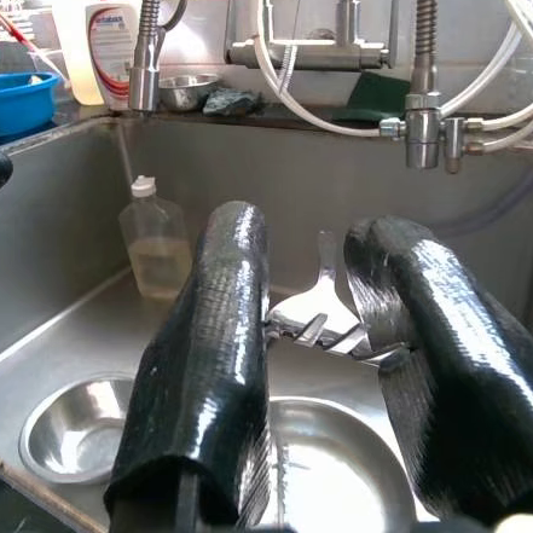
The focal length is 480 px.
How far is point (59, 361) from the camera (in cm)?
56.2
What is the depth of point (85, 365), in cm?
55.5
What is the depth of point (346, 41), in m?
0.478
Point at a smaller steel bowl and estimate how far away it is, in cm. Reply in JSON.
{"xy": [81, 436], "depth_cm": 46.1}
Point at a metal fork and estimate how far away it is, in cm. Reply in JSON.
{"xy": [322, 322], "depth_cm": 8.9}
